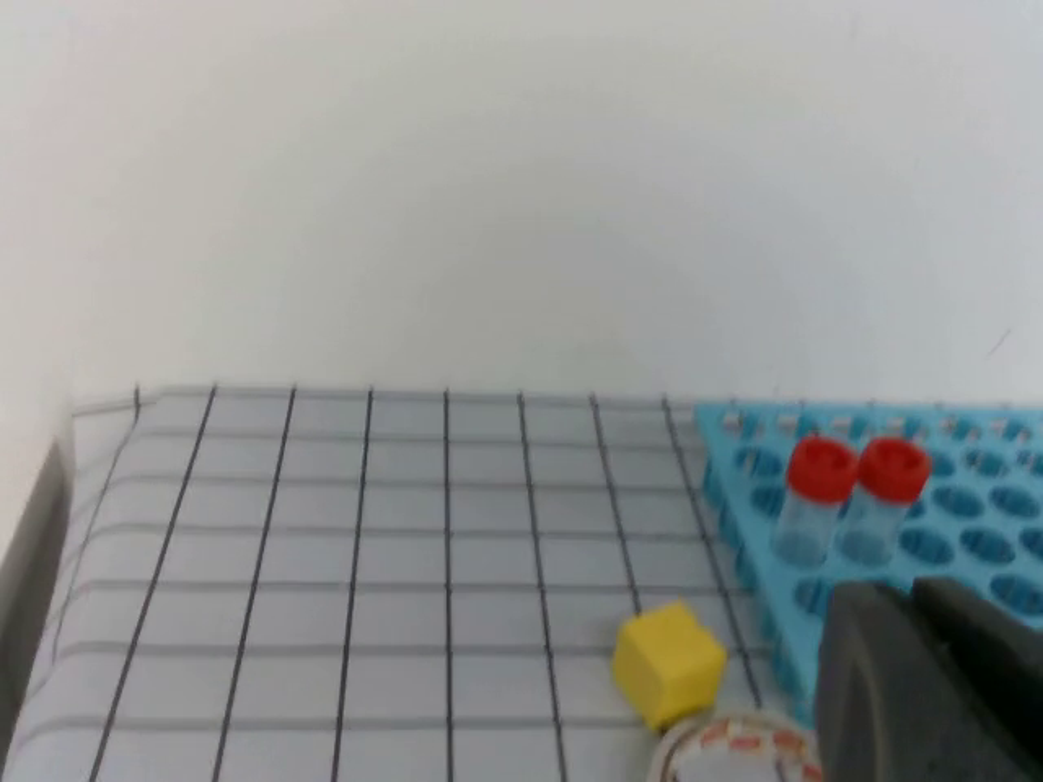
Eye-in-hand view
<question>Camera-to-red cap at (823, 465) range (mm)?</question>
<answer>477</answer>
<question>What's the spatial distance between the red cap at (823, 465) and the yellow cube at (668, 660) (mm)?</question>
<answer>119</answer>
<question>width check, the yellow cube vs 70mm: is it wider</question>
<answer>no</answer>
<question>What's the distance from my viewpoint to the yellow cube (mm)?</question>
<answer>464</answer>
